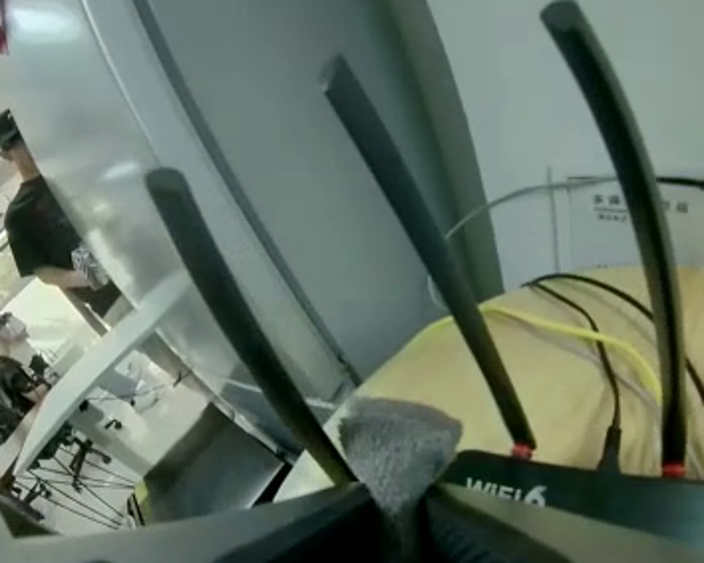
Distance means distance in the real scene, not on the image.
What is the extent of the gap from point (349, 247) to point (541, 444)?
29.3 centimetres

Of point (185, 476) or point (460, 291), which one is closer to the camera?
point (460, 291)

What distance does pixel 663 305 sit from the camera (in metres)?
0.062

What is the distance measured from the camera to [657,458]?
10.5cm

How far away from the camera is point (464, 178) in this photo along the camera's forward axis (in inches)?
23.31

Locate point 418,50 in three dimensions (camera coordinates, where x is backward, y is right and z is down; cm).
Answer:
(-49.8, 10.9, -44.0)

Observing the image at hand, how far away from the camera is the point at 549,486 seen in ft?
0.333

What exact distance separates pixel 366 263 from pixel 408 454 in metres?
0.318

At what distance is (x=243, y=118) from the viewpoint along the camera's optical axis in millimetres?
264

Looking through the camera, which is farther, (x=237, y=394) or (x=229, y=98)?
(x=237, y=394)

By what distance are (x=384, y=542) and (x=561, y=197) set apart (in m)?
0.393

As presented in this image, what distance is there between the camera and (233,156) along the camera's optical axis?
0.257 m

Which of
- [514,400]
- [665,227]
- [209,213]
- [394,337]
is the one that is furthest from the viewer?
[394,337]

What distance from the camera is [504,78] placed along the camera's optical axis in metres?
0.289

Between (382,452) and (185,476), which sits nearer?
(382,452)

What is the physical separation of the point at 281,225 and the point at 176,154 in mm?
112

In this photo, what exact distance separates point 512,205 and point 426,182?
0.234 meters

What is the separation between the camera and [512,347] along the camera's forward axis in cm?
23.4

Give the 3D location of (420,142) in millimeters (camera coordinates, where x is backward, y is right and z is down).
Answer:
(-567, 128, -279)

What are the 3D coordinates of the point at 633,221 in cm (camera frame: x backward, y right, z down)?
(-6.1, 7.6, -1.9)

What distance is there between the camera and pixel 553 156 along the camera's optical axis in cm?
29.7

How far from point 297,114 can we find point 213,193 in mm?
141

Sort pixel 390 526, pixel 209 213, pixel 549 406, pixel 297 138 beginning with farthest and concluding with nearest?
pixel 297 138
pixel 209 213
pixel 549 406
pixel 390 526
